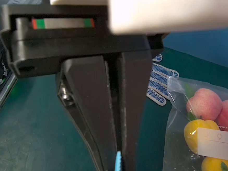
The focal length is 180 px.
Find the distance between the point at (90, 122) and the dotted glove at (159, 83). Roughly is fine. Reply in plain English.
Answer:
Best guess: 0.44m.
Determine the distance from the point at (164, 93) to the point at (8, 168). Roughly is fine. Reply in plain English.
Answer:
It's about 0.40m.
Compared with the dotted glove at (159, 83), is the point at (90, 122) closer to the camera? (yes/no)
Answer:
Yes
Order the point at (164, 93) and the point at (32, 113) by distance to the camera: which is closest? Reply in plain English.
Answer:
The point at (32, 113).
What's the distance to the point at (8, 168) from the camera position? Roughly is fine. Reply in plain English.
Answer:
It's roughly 0.33m from the lens.
please estimate depth for the point at (118, 88)
Roughly is fine. Reply in plain English.
Answer:
About 0.10m from the camera.
How far away does the point at (2, 140) sit from the point where this was shot? Roughly is fine. Reply in plain English.
Answer:
Somewhere near 0.35m.
What's the camera depth reading for the point at (19, 64)? Roughly is fine. Reply in plain English.
Answer:
0.08m.
